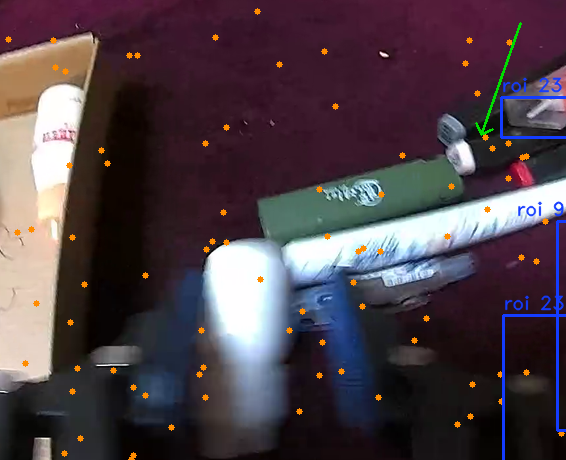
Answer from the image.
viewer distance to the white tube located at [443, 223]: 13.4 cm.
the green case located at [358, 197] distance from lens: 14.2 cm.
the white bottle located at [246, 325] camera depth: 10.9 cm.
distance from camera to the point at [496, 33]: 20.7 cm.
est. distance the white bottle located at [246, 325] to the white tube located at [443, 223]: 7.6 cm.
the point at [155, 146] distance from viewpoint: 17.1 cm.
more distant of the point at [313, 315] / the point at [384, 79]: The point at [384, 79].
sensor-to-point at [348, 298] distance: 10.7 cm.
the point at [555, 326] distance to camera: 12.8 cm.
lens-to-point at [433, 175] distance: 14.5 cm.
